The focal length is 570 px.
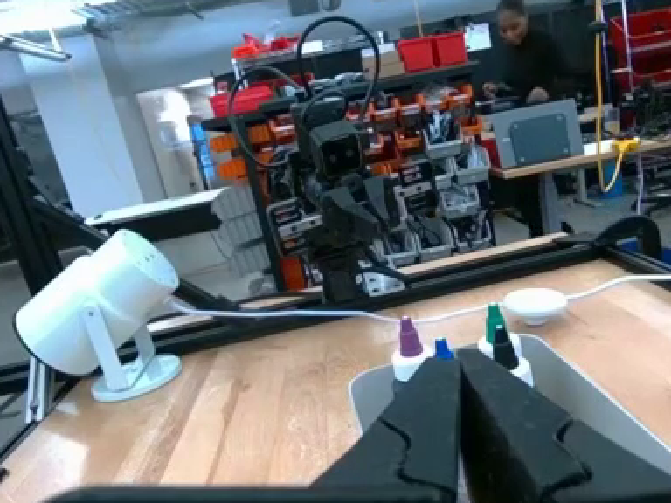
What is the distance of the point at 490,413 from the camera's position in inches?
2.91

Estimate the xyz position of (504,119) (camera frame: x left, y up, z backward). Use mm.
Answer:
(-672, 523, -2207)

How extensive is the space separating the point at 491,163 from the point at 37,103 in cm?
391.6

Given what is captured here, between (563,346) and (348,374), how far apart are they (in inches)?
8.64

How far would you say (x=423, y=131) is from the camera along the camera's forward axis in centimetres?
220.5

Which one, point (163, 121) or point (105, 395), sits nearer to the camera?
point (105, 395)

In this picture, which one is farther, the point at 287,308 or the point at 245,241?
the point at 245,241

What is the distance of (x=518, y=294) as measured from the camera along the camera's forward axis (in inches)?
24.12

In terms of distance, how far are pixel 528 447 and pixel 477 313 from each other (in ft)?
2.034

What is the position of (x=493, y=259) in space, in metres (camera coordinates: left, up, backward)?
(-0.233, -0.012, -0.811)

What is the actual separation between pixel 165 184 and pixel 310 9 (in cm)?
186.7

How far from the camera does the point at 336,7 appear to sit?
4593mm

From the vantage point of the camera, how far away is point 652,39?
3.409 m

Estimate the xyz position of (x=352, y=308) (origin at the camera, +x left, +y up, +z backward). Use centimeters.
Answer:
(-2.4, -7.6, -76.0)

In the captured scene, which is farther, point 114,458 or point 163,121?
point 163,121

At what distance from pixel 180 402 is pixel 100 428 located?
0.263ft

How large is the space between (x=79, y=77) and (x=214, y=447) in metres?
4.860

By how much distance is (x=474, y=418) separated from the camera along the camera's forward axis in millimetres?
81

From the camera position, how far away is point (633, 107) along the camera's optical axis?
2.558 m

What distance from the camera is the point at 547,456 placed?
61 mm

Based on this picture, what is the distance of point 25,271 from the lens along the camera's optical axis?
746 mm

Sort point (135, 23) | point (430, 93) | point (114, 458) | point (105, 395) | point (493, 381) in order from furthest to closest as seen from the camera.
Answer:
point (135, 23)
point (430, 93)
point (105, 395)
point (114, 458)
point (493, 381)

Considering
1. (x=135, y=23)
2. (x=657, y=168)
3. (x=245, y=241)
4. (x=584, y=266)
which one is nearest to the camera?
(x=584, y=266)
